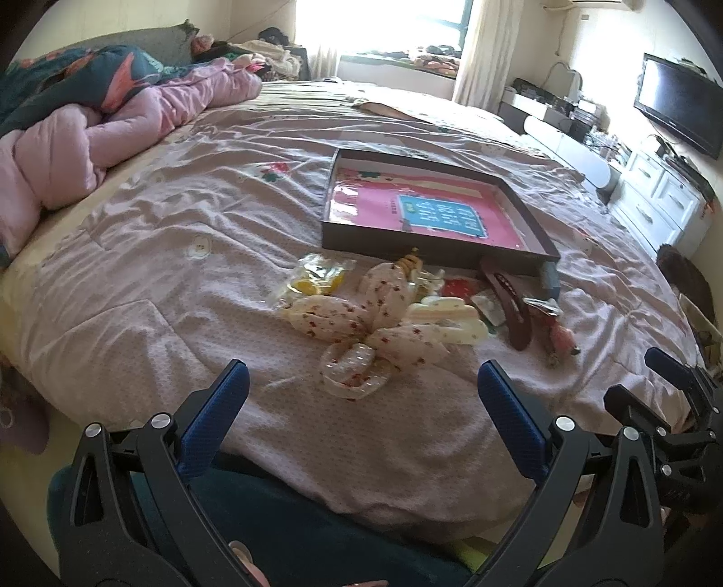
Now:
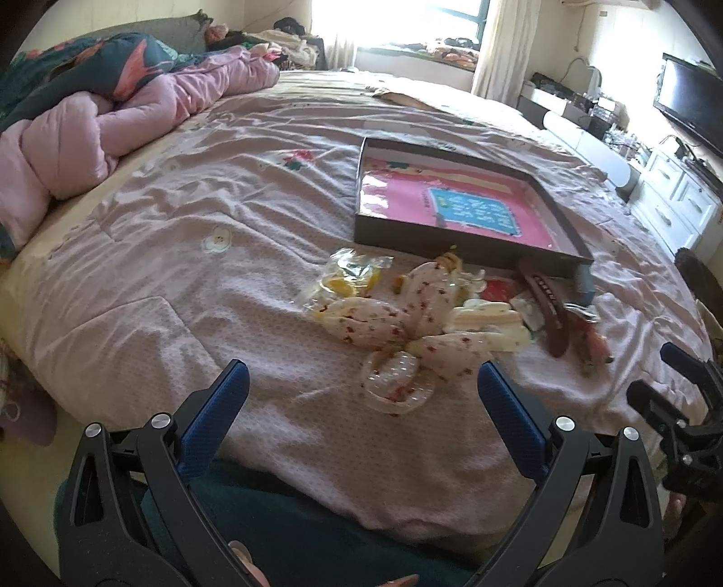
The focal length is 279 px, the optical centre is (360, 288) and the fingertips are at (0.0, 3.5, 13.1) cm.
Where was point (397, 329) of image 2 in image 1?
[355, 323]
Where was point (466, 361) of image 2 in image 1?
[419, 351]
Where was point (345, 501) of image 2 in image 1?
[312, 484]
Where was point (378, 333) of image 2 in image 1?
[338, 327]
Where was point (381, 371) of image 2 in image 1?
[339, 360]
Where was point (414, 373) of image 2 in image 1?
[370, 362]
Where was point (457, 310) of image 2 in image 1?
[413, 306]
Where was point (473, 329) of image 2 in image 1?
[428, 323]
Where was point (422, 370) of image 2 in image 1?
[378, 359]
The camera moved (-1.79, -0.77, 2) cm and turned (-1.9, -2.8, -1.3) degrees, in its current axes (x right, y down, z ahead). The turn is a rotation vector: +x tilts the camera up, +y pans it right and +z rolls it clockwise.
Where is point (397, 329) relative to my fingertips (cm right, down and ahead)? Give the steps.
Same point in image 1: (355, 323)
Lens distortion: small
With the camera's turn undone = (355, 323) rotated by (1.9, 2.8, 1.3) degrees = (368, 314)
Parallax in x = 368 − 397 = -29 px
Pixels from centre = 368 − 360 = 8 px
Depth = (focal length × move right − pixels from centre × move ahead) ÷ parallax = (279 × (-1.79) − 8 × 2) ÷ (-29) = (-499.41 − 16) ÷ (-29) = -515.41 ÷ (-29) = 17.8 cm
Right of the camera = (x − centre x) × depth ÷ focal length = (397 − 360) × 17.8 ÷ 279 = 2.4 cm
Down from the camera = (y − centre y) × depth ÷ focal length = (329 − 288) × 17.8 ÷ 279 = 2.6 cm
From the fingertips = (right, down, depth) − fingertips = (2.4, 2.6, 17.8) − (0.0, 3.5, 13.1) = (2.4, -0.9, 4.7) cm
Between the fingers? no
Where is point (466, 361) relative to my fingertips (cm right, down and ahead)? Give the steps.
Same point in image 1: (419, 351)
Lens distortion: too large to triangulate
Estimated depth ≈ 15.7 cm
Right of the camera ≈ 6.4 cm
Down from the camera ≈ 4.4 cm
From the fingertips = (right, down, depth) − fingertips = (6.4, 4.4, 15.7) − (0.0, 3.5, 13.1) = (6.4, 0.9, 2.6) cm
Between the fingers? no
